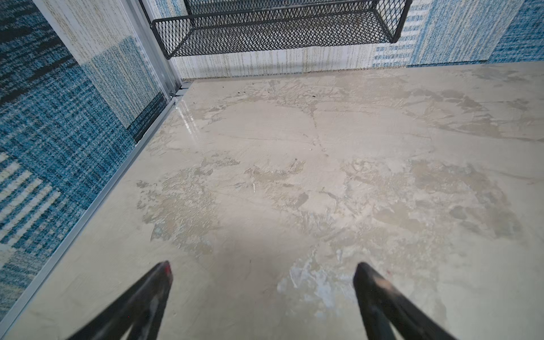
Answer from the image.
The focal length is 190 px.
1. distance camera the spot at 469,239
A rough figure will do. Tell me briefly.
Seen from the camera, the spot at 469,239 lies at a depth of 0.16 m.
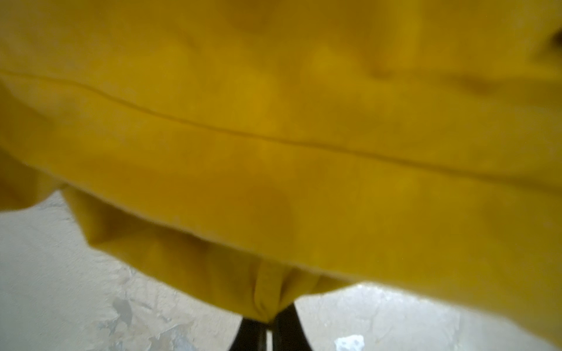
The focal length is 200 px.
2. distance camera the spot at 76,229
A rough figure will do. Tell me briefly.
Seen from the camera, the spot at 76,229 lies at a depth of 0.14 m.
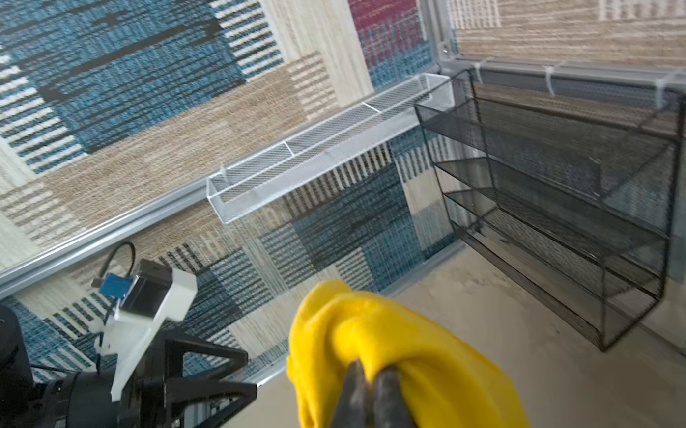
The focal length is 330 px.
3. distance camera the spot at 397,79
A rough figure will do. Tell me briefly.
Seen from the camera, the spot at 397,79 lies at a depth of 0.64 m.
